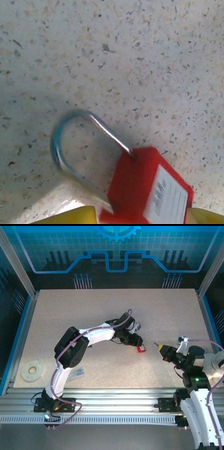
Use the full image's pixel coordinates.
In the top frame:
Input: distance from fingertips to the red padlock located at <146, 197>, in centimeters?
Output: 1.6 cm
